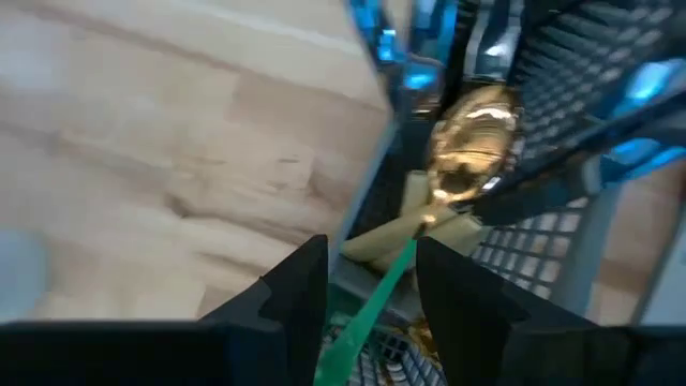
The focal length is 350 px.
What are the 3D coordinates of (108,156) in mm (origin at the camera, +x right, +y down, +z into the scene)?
(-196, -30, 292)

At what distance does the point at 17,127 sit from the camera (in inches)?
11.57

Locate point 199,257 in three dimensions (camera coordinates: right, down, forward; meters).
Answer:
(-0.116, 0.054, 0.284)

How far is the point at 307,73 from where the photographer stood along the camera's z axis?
11.64 inches

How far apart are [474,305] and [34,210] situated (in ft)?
1.174

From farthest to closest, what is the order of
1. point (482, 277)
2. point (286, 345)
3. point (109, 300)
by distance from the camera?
1. point (109, 300)
2. point (482, 277)
3. point (286, 345)

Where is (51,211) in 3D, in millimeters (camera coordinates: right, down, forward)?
(-242, 17, 289)

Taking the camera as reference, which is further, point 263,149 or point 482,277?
point 263,149

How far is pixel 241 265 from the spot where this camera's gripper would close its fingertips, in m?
0.201

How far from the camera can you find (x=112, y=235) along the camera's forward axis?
0.942 ft

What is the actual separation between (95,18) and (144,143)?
0.389 ft

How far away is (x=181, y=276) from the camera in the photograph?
0.931 feet

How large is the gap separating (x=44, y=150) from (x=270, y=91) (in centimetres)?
19.7

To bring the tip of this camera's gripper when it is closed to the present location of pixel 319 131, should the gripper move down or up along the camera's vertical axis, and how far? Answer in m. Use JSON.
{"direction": "up", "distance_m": 0.069}

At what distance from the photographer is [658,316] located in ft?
0.909

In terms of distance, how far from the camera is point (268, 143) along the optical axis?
29.1 cm

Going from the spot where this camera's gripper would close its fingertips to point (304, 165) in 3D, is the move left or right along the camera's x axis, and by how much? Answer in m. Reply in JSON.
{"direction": "left", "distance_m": 0.041}

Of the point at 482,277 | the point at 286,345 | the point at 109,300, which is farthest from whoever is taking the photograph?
the point at 109,300

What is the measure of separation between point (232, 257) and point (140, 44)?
19.9cm

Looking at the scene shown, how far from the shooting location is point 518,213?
0.158 meters

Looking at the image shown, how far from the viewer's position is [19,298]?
254 mm

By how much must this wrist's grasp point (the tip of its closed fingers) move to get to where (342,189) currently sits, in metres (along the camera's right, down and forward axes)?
(-0.010, -0.021, 0.180)

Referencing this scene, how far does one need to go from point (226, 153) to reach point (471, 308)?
25.7 centimetres

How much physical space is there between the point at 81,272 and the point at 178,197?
10.0cm

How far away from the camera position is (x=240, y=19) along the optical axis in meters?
0.299

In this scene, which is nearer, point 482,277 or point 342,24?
point 482,277

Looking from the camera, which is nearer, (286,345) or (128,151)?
(286,345)
